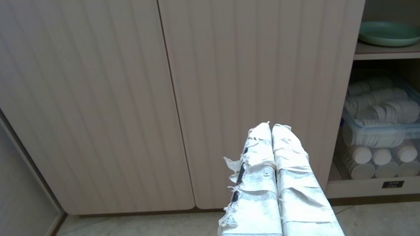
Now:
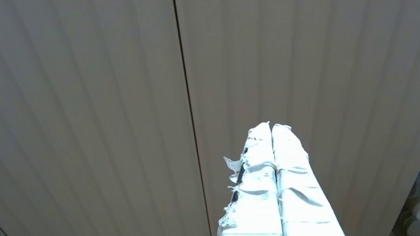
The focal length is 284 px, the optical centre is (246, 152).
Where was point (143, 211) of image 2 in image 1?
[135, 142]
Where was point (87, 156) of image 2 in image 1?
[95, 94]
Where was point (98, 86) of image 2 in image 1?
[103, 39]
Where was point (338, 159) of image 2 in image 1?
[277, 100]
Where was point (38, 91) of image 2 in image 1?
[63, 42]
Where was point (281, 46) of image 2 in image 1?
[224, 12]
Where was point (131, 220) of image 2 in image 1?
[127, 150]
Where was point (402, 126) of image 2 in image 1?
[320, 73]
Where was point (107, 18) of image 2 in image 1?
out of view
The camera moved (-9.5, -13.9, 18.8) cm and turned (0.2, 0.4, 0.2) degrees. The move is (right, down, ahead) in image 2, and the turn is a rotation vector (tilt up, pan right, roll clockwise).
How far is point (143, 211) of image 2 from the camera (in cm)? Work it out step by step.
Same point in image 1: (135, 142)
Lens distortion: small
Corrected for the turn = (135, 142) rotated by (-0.2, -0.4, -0.2) degrees = (133, 143)
Shift in y = 143 − 211 = -68 px
Pixels from centre = 143 − 152 = -9 px
Depth = (focal length × move down − pixels from centre × move ahead) ÷ shift = (284 × (-13.9) − (-9) × 18.8) ÷ (-68) = (-3947.6 − (-169.2)) ÷ (-68) = -3778.4 ÷ (-68) = 55.6 cm
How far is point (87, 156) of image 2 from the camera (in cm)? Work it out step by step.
Same point in image 1: (95, 94)
Lens distortion: small
Corrected for the turn = (95, 94) rotated by (-0.2, -0.4, -0.2) degrees = (92, 95)
Shift in y = 95 − 156 = -61 px
Pixels from centre = 95 − 152 = -57 px
Depth = (focal length × move down − pixels from centre × move ahead) ÷ shift = (284 × (-13.9) − (-57) × 18.8) ÷ (-61) = (-3947.6 − (-1071.6)) ÷ (-61) = -2876 ÷ (-61) = 47.1 cm
